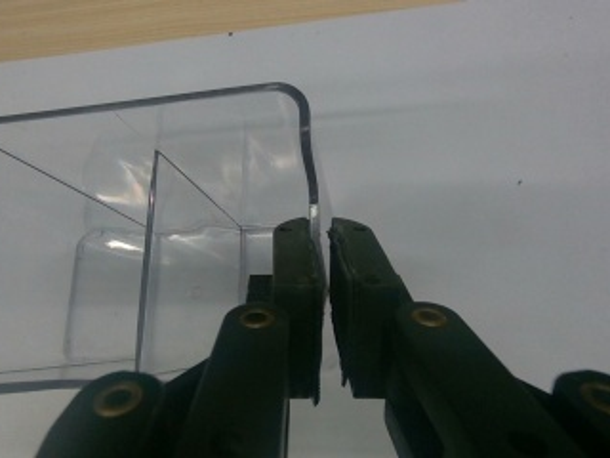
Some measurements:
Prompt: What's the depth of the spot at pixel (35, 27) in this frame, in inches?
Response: 10.0

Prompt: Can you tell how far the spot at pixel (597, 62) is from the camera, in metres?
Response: 0.185

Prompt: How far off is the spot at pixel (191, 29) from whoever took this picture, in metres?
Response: 0.237

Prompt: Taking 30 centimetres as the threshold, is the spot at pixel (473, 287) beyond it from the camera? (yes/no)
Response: no

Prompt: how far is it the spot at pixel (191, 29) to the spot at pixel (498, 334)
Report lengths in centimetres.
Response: 22.3

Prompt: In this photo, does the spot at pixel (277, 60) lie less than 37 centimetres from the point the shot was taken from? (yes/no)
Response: yes

